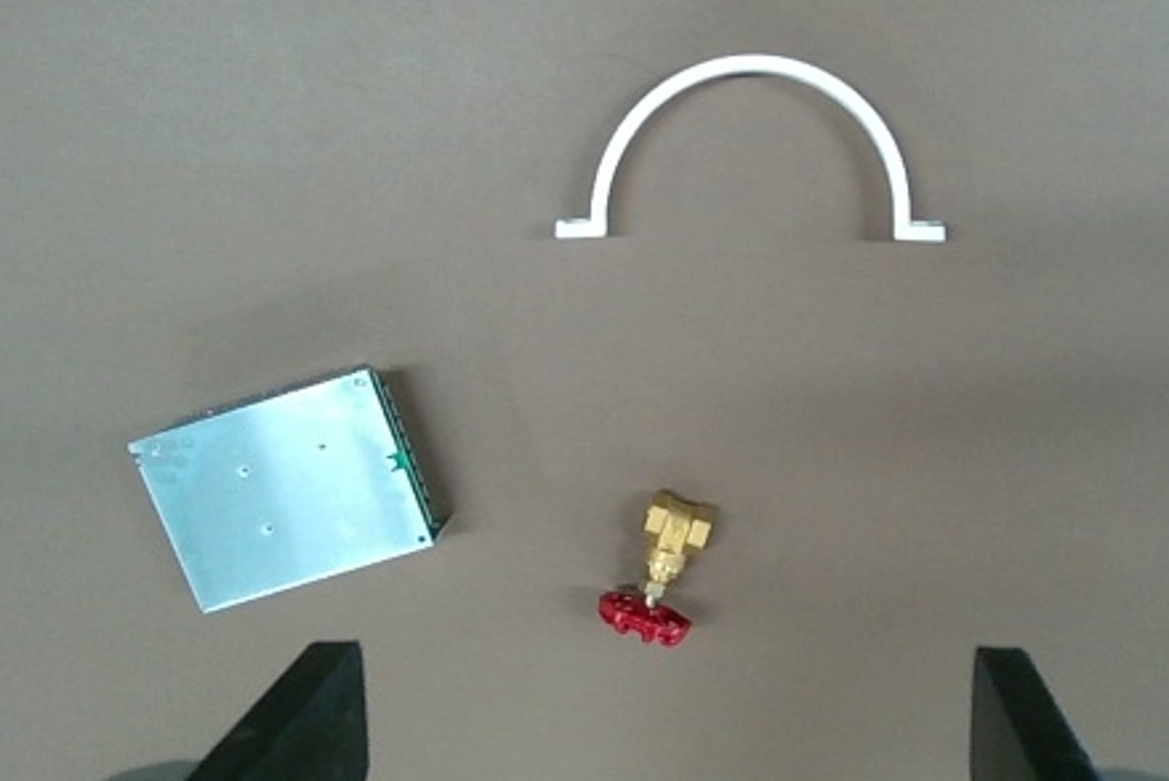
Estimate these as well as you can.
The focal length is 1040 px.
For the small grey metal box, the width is 13.2 cm.
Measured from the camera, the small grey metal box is 52.6 cm away.
